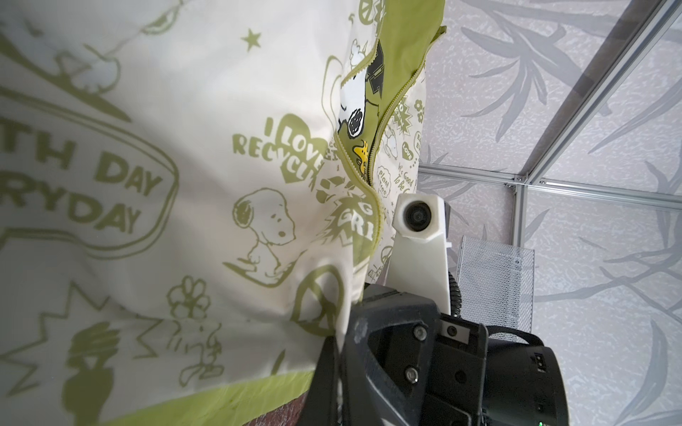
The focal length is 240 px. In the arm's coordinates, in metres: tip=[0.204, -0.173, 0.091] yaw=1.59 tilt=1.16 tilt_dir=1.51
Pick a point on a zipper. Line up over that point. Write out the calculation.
Zipper: at (375, 147)
Spot straight below the gripper: (311, 338)
Error right in the picture ~ 0.271 m
Error up in the picture ~ -0.004 m
Picture right, in the arm's axes = (cos(yaw), sin(yaw)) = (cos(1.59), sin(1.59)) = (-0.019, 1.000)
Picture up, in the arm's axes = (-sin(yaw), cos(yaw)) = (-1.000, -0.019)
Move = error right * picture right + error up * picture up = 0.271 * (-0.019, 1.000) + (-0.004) * (-1.000, -0.019) = (-0.001, 0.271) m
Goal = tip + move = (0.204, -0.173) + (-0.001, 0.271) = (0.203, 0.098) m
Length of the move = sqrt((-0.001)**2 + 0.271**2) = 0.271 m
Lined up before the move (within 0.02 m)? 0.271 >= 0.02, so no
